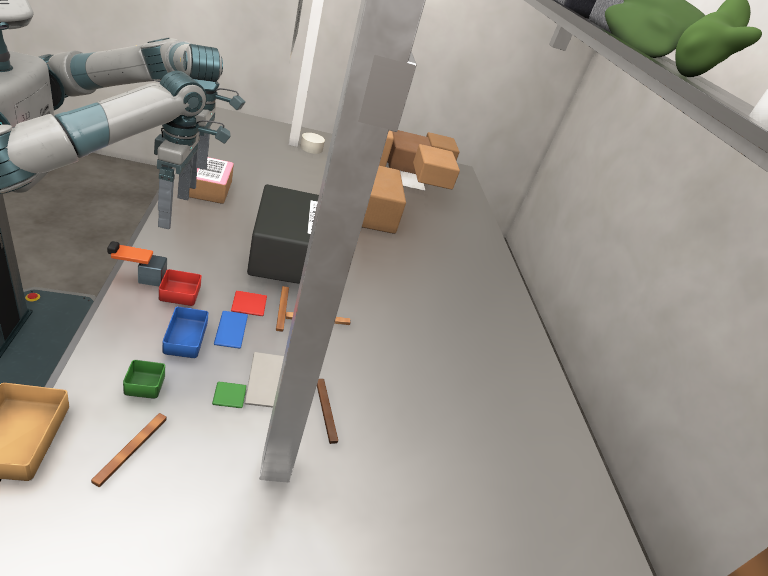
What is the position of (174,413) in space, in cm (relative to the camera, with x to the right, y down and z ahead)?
(-44.2, 26.5, 111.3)

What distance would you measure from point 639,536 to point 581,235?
157.3 centimetres

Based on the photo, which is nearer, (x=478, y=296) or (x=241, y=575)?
(x=241, y=575)

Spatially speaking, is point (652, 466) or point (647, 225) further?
point (647, 225)

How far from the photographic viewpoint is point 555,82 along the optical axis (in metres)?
3.33

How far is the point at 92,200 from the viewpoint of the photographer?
3025 millimetres

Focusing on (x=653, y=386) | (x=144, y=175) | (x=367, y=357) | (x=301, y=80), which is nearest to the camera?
(x=367, y=357)

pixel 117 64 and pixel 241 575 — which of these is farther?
pixel 117 64

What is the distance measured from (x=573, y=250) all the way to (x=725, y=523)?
1.62m

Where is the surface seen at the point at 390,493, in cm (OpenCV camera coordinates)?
(1.4, 42.9, 110.1)

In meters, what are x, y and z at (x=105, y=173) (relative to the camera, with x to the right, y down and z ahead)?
(-1.728, -0.710, 3.274)

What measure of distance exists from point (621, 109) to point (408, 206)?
60.22 inches

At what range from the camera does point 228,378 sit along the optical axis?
1222mm

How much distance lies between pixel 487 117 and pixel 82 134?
292.1 cm

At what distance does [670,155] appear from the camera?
2428 millimetres

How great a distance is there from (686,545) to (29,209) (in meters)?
3.44

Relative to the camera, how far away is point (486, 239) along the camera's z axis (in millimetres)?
2093

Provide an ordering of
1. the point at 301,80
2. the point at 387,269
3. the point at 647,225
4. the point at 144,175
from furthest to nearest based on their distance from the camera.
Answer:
the point at 144,175 → the point at 647,225 → the point at 301,80 → the point at 387,269

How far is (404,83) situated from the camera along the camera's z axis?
58.9 centimetres

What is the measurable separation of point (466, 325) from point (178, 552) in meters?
1.00

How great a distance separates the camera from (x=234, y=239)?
1649mm

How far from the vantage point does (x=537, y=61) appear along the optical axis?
3.24 metres

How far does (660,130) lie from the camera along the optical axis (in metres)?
2.52
